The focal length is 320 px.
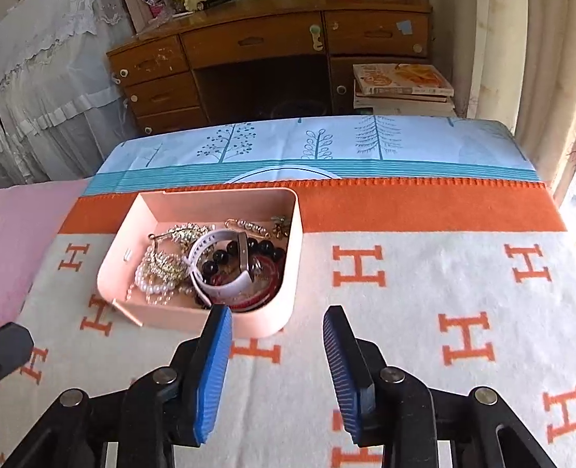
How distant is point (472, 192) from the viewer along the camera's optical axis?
1.035ft

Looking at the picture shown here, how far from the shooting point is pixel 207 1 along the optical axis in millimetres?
1119

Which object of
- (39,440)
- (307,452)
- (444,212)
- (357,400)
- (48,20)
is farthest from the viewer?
(48,20)

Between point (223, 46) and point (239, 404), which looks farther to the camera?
point (223, 46)

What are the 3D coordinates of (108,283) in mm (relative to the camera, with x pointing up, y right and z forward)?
(-46, -171, 266)

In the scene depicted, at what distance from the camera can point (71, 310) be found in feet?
0.971

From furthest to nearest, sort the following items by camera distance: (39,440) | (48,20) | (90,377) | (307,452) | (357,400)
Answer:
(48,20), (90,377), (307,452), (357,400), (39,440)

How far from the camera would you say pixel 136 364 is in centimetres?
24.8

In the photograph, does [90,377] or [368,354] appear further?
[90,377]

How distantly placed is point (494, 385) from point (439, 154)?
0.282 metres

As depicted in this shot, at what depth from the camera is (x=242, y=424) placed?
207mm

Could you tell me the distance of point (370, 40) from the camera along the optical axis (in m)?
0.859

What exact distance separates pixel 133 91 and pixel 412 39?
1.081 m

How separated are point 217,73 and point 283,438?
4.233ft

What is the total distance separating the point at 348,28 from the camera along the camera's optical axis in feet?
2.766

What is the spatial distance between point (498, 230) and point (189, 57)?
111.5 cm

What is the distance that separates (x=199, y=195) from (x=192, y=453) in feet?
0.786

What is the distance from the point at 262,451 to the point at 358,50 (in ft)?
3.493

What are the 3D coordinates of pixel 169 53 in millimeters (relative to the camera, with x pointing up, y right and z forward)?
(670, -428, 978)

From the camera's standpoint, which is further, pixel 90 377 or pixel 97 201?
pixel 97 201

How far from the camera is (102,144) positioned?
1.219 m

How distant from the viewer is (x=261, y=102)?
1.406 m

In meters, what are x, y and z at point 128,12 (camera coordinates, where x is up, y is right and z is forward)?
(1.019, -0.713, 1.054)
